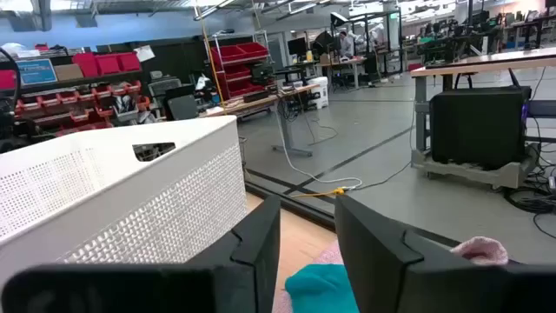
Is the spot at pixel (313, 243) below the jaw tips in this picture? Yes.
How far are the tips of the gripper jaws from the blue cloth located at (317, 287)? 0.200 metres in a straight line.
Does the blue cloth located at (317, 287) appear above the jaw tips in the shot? No.
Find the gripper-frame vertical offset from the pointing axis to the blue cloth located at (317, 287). Go 0.160 metres down.
